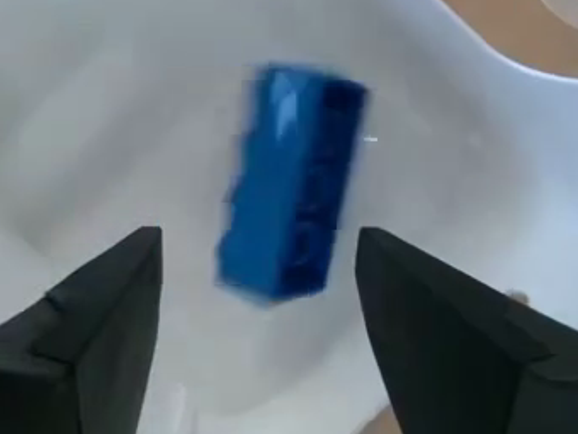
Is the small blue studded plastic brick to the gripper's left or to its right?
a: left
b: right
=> b
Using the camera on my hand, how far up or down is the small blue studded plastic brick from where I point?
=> 0.6 centimetres up
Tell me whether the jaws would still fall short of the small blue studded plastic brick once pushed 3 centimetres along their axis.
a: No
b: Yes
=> b
